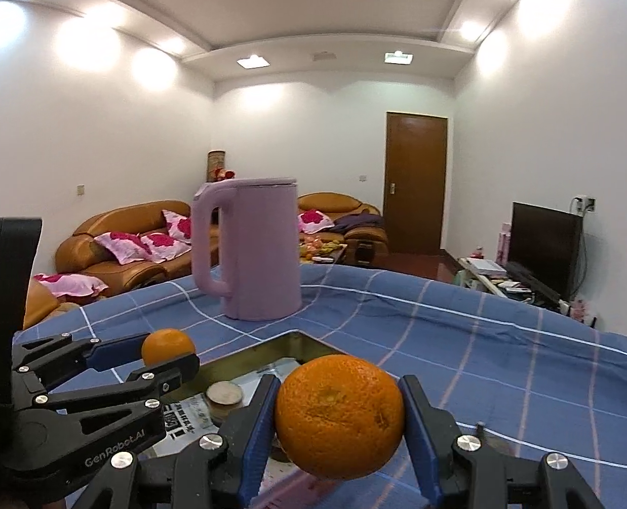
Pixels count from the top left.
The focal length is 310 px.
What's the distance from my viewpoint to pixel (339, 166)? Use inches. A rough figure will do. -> Close to 168 in.
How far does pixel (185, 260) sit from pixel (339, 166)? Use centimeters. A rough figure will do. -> About 264 cm.
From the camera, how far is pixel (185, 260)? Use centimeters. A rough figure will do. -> 242 cm, roughly.
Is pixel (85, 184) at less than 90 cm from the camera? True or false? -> False.
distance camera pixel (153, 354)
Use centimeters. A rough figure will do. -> Depth: 18 cm.
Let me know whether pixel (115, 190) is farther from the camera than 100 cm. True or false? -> True.
